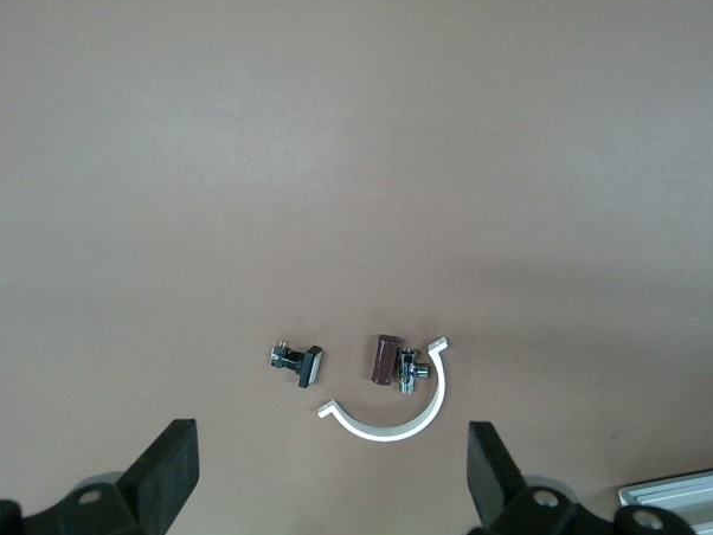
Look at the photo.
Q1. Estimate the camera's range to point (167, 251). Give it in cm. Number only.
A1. 62.0

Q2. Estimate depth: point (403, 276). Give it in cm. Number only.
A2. 60.2

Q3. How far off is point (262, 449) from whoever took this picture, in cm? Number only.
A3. 65.3

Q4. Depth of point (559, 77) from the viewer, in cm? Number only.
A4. 55.2

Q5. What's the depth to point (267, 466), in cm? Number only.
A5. 65.6

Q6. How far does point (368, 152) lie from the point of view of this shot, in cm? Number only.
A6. 58.1

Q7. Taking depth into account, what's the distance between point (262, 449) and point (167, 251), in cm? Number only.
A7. 30.8

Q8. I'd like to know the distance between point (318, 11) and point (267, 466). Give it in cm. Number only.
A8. 61.3

